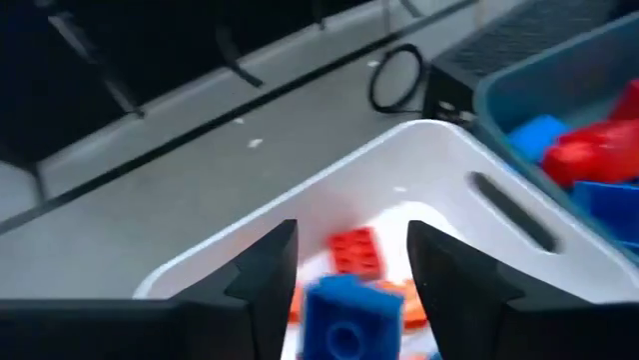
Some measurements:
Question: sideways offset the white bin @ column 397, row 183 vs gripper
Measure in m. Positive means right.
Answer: 0.04

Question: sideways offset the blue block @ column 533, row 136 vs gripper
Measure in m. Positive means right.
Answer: 0.14

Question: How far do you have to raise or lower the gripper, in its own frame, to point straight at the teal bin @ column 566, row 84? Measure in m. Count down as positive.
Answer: -0.04

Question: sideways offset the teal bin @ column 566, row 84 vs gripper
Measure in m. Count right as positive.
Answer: 0.17

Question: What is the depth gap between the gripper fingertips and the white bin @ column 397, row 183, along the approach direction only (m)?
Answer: 0.12

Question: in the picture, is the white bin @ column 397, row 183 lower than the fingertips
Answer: no

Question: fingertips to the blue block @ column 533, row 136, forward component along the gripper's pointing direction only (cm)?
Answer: 13

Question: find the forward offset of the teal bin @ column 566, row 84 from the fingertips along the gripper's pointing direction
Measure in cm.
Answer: 15

